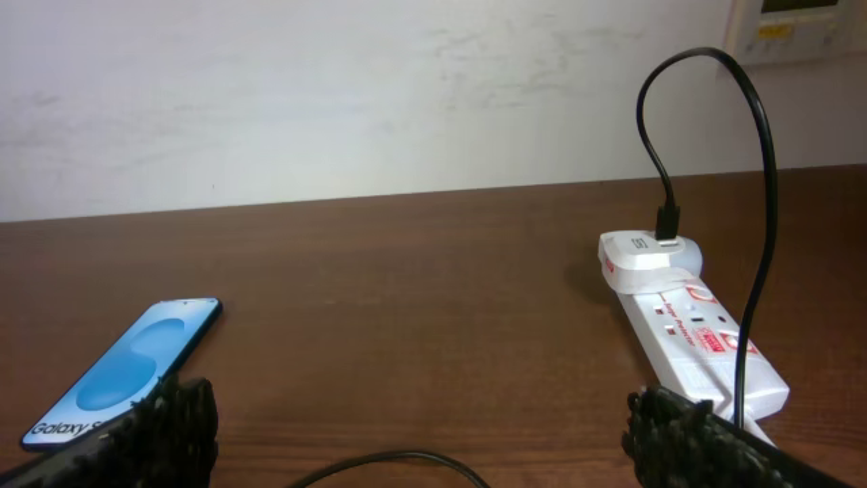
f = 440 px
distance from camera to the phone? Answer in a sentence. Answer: That's 36.3 centimeters.
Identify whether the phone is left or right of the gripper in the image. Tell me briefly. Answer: Left, no doubt.
